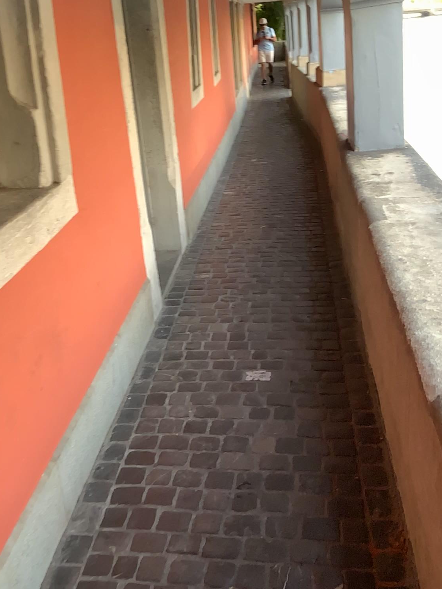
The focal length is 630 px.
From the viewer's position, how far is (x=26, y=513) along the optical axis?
1.70 meters

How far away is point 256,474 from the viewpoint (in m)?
2.13

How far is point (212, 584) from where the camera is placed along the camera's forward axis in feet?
5.67

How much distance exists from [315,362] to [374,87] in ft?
6.03

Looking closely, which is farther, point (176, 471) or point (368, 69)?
point (368, 69)

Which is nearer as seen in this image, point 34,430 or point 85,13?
point 34,430

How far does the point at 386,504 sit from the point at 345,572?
293 mm

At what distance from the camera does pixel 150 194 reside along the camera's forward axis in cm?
359

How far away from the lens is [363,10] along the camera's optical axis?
356 cm

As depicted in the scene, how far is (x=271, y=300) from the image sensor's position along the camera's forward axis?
3.45m

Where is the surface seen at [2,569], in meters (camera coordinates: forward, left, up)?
(1.55, 0.53, -0.67)

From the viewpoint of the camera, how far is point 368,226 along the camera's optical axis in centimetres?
256

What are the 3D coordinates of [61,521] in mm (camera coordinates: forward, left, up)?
(1938, 483, -688)

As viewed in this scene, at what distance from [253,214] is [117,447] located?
2.91m

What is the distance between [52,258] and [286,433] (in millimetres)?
1042

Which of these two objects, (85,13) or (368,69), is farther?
(368,69)

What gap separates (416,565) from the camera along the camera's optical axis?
1.63 m

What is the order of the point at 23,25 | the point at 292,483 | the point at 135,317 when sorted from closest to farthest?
the point at 23,25
the point at 292,483
the point at 135,317

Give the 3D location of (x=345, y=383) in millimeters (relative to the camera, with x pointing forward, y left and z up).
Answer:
(2616, -508, -361)

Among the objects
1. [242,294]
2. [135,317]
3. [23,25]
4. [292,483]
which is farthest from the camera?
[242,294]

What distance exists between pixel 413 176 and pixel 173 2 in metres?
2.14

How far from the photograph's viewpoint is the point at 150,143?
3606mm

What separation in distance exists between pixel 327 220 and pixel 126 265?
161 cm
